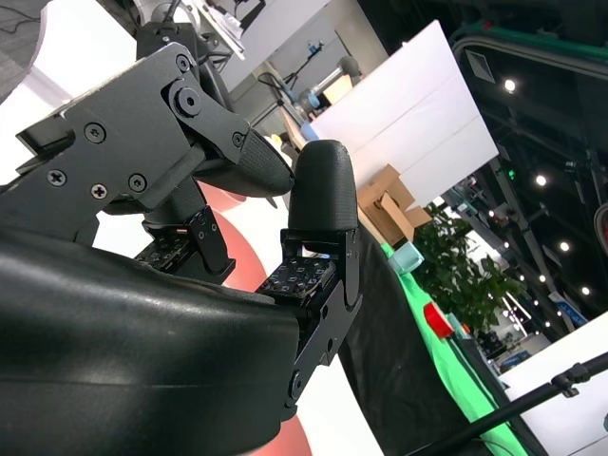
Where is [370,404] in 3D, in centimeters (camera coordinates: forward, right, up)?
(94.1, 16.2, -43.8)

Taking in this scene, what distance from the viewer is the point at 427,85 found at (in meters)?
2.34

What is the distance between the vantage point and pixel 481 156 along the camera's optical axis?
2.63m

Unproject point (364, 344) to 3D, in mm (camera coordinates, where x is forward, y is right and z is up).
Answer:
(1069, 165, -325)

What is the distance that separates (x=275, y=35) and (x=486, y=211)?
130.44 inches

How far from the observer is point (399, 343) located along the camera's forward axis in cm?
101.4

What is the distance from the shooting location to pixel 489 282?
3393 millimetres

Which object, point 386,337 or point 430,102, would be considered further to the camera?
point 430,102

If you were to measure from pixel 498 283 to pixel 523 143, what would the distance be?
6.252 feet

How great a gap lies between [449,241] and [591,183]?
1.65 meters

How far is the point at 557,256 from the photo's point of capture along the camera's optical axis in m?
4.72

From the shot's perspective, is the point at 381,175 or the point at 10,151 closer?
the point at 10,151

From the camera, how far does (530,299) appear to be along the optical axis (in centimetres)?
476.1

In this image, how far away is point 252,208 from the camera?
74.1 cm

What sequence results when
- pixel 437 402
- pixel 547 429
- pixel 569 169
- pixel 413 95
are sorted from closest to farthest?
1. pixel 437 402
2. pixel 547 429
3. pixel 413 95
4. pixel 569 169

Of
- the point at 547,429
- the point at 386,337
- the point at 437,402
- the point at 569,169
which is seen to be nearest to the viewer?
the point at 437,402

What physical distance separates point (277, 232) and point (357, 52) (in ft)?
14.10

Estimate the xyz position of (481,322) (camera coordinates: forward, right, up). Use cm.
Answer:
(341.1, 159.8, -84.2)

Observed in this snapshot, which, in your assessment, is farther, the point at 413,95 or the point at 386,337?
the point at 413,95

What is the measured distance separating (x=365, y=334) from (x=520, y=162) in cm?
435.9

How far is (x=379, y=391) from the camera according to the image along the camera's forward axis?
0.95 meters

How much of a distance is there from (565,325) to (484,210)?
1.68m

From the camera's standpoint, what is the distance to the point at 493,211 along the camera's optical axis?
186.46 inches
